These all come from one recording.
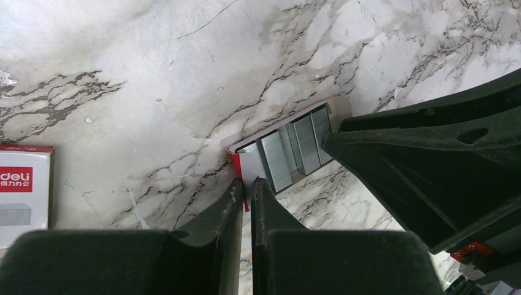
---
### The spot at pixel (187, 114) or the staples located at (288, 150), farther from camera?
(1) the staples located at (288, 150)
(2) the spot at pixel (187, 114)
(1)

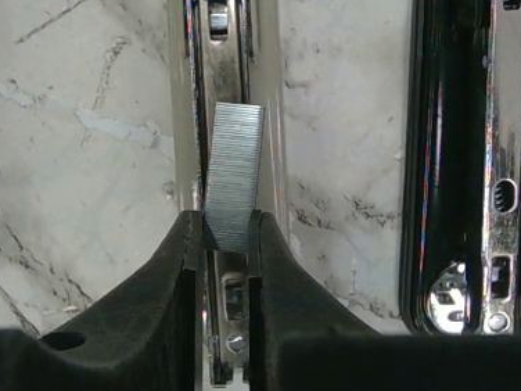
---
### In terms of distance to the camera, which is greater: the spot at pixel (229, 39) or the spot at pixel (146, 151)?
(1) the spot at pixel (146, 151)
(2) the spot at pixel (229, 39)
(1)

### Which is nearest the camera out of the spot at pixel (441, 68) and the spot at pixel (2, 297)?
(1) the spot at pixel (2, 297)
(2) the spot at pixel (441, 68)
(2)

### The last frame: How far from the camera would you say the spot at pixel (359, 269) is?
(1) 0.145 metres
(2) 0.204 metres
(2)

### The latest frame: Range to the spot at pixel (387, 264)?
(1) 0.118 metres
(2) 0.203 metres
(2)

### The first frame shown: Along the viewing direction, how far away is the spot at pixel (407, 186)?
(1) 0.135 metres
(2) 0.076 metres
(1)

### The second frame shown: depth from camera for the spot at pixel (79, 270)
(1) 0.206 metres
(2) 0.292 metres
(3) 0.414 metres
(1)

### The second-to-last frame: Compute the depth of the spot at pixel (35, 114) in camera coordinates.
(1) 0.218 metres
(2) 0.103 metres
(2)

